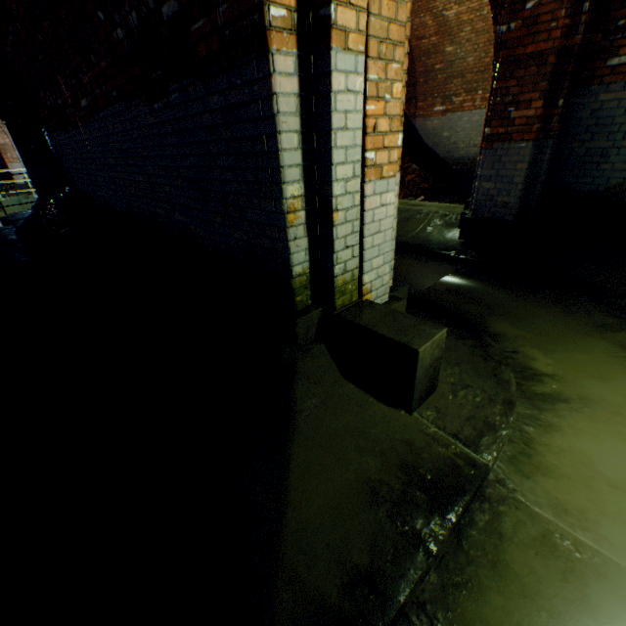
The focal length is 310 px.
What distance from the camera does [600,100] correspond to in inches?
164

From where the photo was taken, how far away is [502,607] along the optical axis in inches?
54.7

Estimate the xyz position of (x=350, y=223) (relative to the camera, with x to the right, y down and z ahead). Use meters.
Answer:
(0.26, -0.62, 2.19)

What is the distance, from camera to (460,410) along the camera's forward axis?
7.23 feet

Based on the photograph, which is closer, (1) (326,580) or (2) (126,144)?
(1) (326,580)

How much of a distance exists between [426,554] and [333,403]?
933mm

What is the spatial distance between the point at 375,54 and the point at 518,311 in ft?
10.1

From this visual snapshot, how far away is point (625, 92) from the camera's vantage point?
13.0 feet

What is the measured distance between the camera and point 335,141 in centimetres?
185

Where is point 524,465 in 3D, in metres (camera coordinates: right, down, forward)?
(1.33, 0.96, 1.97)

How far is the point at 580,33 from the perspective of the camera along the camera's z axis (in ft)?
12.6

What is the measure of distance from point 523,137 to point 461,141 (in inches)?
263

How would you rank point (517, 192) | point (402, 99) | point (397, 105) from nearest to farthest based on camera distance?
1. point (397, 105)
2. point (402, 99)
3. point (517, 192)

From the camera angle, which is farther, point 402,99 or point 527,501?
point 402,99

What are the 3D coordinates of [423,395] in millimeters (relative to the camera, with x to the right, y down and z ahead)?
(771, 579, 2193)

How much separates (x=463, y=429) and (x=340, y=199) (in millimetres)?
1716

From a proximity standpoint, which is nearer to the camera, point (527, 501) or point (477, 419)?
point (527, 501)

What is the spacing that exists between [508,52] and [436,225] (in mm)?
2564

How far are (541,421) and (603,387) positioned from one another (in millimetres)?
743

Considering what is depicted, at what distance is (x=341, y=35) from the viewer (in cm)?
164

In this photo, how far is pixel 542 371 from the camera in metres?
2.71

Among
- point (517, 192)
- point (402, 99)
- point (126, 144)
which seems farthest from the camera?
point (517, 192)

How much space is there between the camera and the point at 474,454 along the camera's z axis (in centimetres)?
191
